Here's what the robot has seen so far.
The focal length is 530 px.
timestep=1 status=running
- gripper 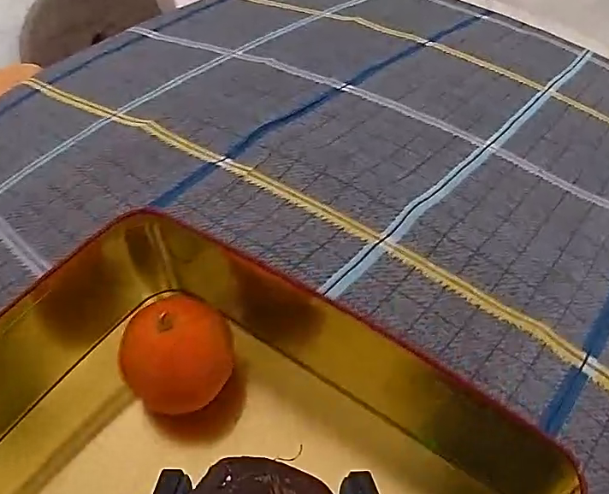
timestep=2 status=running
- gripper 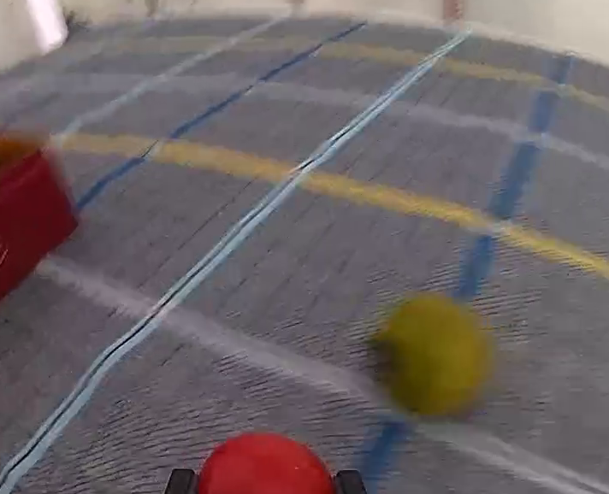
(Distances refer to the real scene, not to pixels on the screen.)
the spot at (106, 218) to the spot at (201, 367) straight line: 12.4 cm
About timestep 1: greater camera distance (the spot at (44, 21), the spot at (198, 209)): The spot at (44, 21)
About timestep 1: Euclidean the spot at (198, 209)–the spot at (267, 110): 9.6 cm
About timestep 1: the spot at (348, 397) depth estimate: 18.0 cm
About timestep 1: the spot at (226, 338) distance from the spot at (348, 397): 4.8 cm
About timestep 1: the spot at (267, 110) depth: 32.1 cm
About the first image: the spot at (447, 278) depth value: 22.2 cm
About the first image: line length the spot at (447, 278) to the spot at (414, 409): 7.9 cm
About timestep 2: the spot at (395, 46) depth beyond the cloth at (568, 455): 31.8 cm
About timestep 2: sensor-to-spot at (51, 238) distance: 24.6 cm
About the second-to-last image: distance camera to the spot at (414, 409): 15.7 cm
